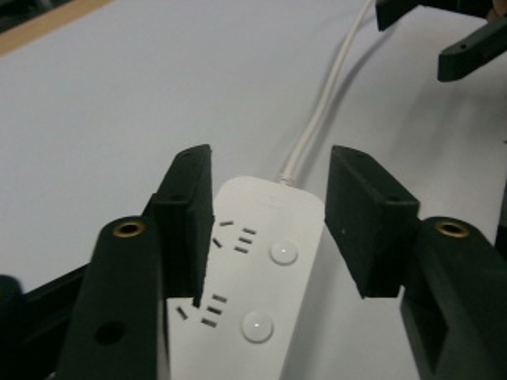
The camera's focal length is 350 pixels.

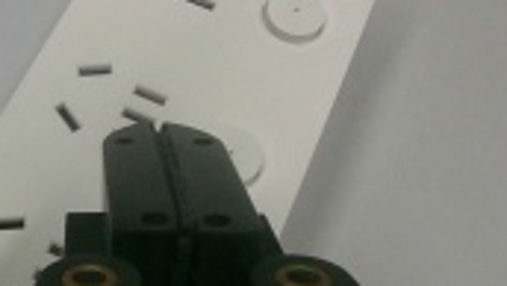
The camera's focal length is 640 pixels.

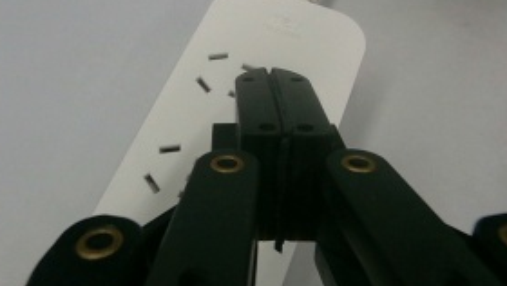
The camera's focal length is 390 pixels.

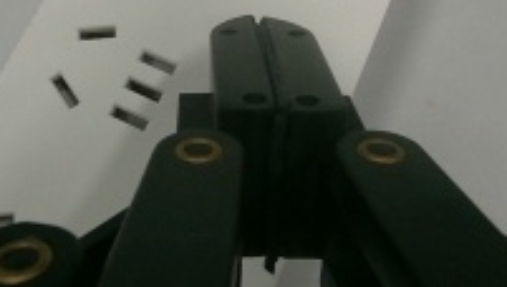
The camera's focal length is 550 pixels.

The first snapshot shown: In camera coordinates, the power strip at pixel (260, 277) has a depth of 7 in.
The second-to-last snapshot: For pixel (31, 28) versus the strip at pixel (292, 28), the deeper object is pixel (31, 28).
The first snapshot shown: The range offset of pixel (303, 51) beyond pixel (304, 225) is 7 in.
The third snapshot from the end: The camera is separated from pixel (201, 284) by 3 in.
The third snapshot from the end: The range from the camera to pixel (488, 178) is 8 in.
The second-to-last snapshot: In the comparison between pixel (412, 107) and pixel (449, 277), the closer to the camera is pixel (449, 277).
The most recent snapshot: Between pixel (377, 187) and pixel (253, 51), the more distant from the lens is pixel (253, 51).
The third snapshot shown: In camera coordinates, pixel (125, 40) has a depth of 8 in.
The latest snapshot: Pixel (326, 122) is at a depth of 3 in.
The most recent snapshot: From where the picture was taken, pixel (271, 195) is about 3 in away.
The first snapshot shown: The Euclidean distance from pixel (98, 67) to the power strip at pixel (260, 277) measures 12 in.
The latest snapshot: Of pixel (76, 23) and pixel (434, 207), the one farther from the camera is pixel (76, 23).
